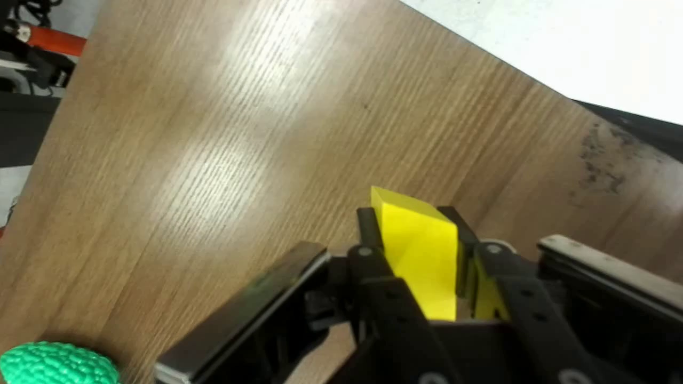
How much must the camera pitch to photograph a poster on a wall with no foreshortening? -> 80 deg
